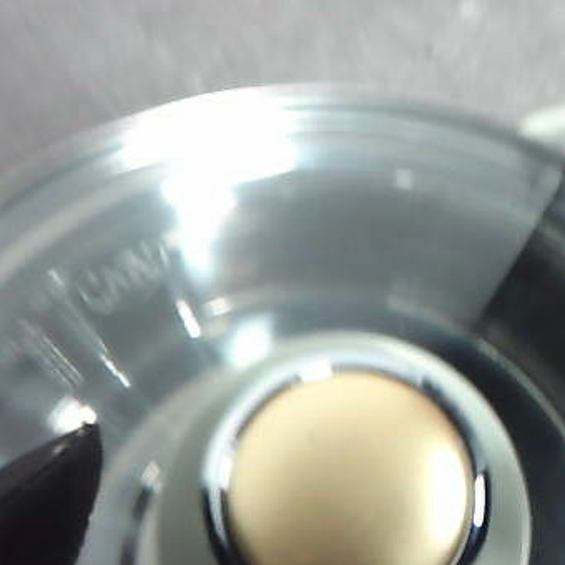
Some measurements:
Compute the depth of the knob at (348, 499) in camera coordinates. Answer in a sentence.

Relative to the camera, the knob at (348, 499) sits at a depth of 0.120 meters.

